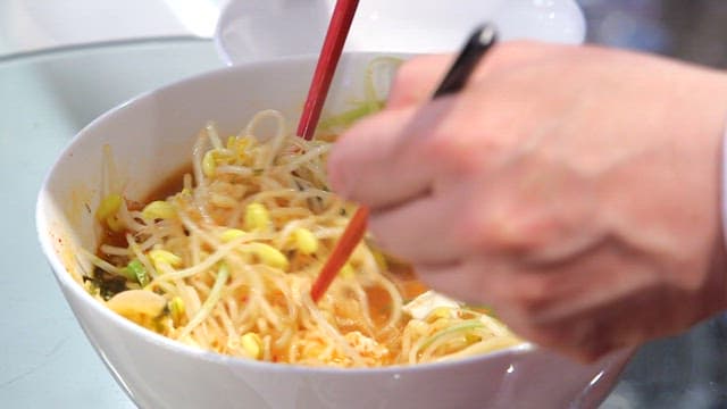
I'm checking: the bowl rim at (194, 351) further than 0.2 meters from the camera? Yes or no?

yes

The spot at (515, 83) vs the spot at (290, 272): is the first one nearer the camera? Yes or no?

yes

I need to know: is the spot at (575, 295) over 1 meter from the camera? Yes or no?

no

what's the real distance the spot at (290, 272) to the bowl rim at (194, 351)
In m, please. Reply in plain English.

I get 0.109 meters.

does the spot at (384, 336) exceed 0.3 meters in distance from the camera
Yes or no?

yes

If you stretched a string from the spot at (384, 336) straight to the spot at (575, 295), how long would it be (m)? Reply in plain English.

roughly 0.156 meters

